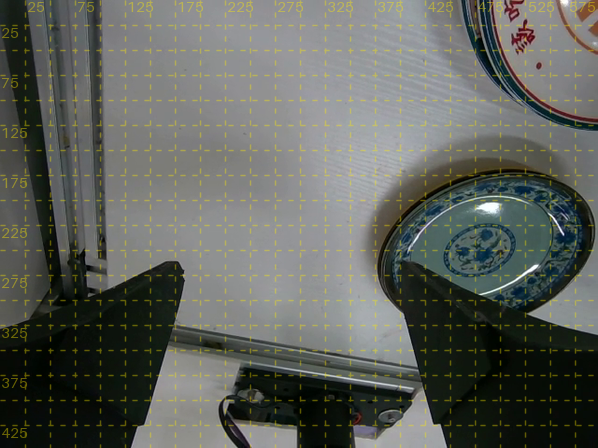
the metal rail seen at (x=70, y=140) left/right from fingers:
left by 168 millimeters
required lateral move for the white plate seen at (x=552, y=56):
right
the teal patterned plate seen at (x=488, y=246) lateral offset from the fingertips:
right by 148 millimeters
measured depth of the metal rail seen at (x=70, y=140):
272 millimeters
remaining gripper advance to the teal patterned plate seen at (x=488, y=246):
82 millimeters
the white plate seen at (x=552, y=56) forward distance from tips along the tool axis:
111 millimeters
